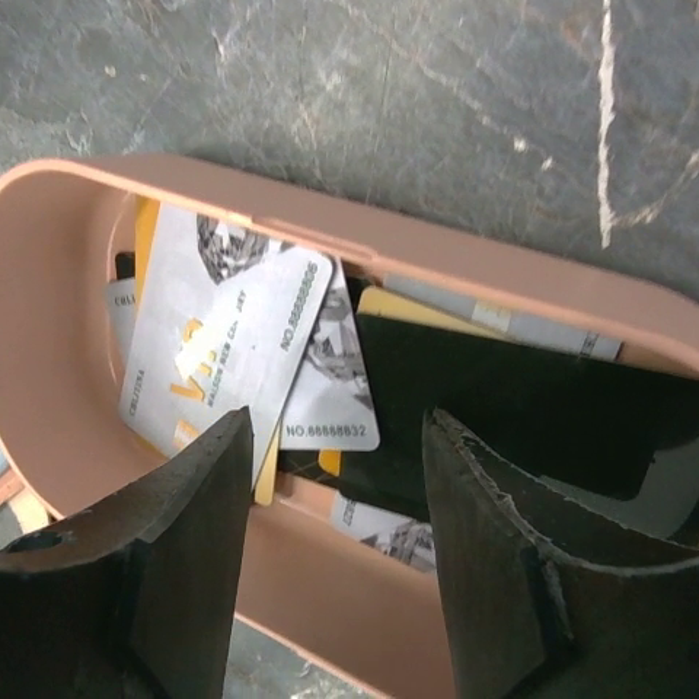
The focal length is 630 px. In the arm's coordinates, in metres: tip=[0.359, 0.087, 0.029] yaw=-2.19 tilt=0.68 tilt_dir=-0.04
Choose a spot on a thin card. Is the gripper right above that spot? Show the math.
Thin card: pixel (229, 306)
Going straight down, the gripper lands at: (355, 404)
Offset right in the image: about -0.036 m
Offset up in the image: about 0.022 m
Image right, in the arm's axes = (cos(yaw), sin(yaw)) = (cos(-2.19), sin(-2.19)) = (-0.580, -0.814)
Image up, in the arm's axes = (-sin(yaw), cos(yaw)) = (0.814, -0.580)
Move = offset right * image right + offset up * image up = -0.036 * (-0.580, -0.814) + 0.022 * (0.814, -0.580) = (0.039, 0.017) m
Goal = tip + move = (0.359, 0.087) + (0.039, 0.017) = (0.398, 0.104) m
Length of the move = sqrt(0.039^2 + 0.017^2) = 0.043 m
Lined up (within 0.02 m)? 0.043 >= 0.02, so no
